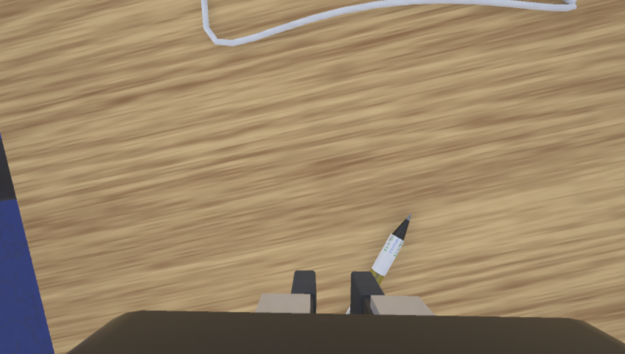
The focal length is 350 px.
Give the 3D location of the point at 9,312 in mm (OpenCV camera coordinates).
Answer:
(-950, 427, 1101)

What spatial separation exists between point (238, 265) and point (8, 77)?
0.213 metres

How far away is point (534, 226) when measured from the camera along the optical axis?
9.47 inches

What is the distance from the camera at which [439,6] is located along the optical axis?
23.7cm

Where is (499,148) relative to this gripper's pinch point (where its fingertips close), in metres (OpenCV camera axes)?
(0.119, -0.072, 0.094)

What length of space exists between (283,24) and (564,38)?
18.9cm

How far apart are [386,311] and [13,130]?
0.952ft

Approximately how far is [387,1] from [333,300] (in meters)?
0.208

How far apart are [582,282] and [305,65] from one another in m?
0.241

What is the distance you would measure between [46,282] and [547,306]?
1.170 feet

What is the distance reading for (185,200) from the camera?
0.817ft

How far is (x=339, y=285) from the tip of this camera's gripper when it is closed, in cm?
10.6

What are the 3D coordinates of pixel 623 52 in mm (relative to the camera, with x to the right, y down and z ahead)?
(207, -83, 234)

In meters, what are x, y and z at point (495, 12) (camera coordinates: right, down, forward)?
(0.123, -0.110, 0.236)

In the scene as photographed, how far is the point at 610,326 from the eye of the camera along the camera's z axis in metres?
0.241

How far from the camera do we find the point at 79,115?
250 millimetres

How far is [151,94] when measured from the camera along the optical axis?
9.73 inches

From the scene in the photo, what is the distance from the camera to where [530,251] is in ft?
0.792

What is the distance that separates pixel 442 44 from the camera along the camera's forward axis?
23.8 cm

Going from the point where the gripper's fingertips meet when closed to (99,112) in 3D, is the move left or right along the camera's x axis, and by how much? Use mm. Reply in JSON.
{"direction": "left", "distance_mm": 159}

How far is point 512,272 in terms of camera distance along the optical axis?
0.242 meters

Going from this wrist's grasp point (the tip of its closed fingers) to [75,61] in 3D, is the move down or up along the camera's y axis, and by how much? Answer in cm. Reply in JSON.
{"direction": "up", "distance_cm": 13.4}
